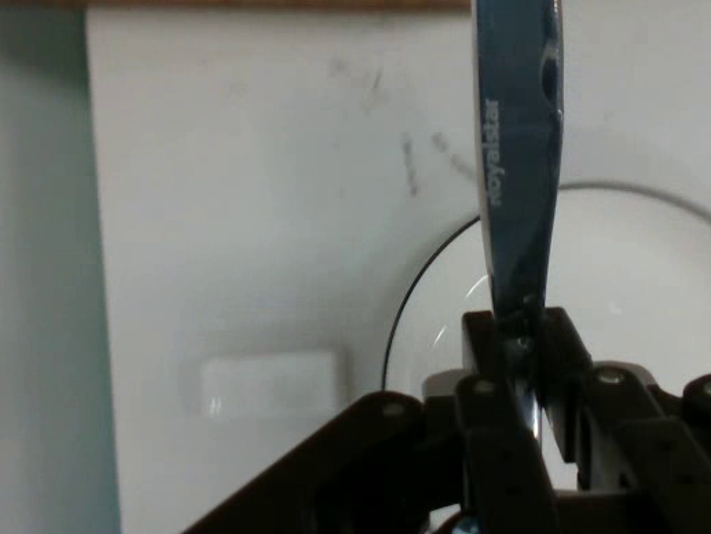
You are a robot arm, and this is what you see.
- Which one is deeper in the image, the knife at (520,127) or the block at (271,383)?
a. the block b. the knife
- a.
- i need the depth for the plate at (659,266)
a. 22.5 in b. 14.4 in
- b.
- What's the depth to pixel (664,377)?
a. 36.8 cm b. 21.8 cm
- a.
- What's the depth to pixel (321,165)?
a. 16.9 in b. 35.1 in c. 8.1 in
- a.
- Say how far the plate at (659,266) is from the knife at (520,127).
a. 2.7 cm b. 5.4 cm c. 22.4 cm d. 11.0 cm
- c.
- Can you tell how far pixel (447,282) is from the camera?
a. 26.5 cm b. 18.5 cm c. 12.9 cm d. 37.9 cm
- d.
